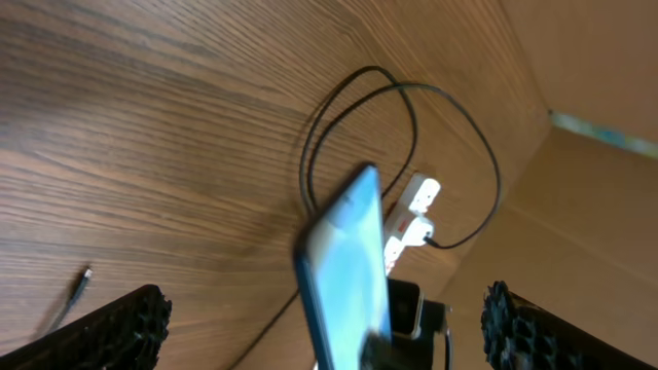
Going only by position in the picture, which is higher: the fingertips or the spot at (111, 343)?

In the picture, the fingertips appear higher than the spot at (111, 343).

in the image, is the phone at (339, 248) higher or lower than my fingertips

In the image, the phone at (339, 248) appears higher than the fingertips.

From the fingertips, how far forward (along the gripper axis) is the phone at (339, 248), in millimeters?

About 42 millimeters, forward only.

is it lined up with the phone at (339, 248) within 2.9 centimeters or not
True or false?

True

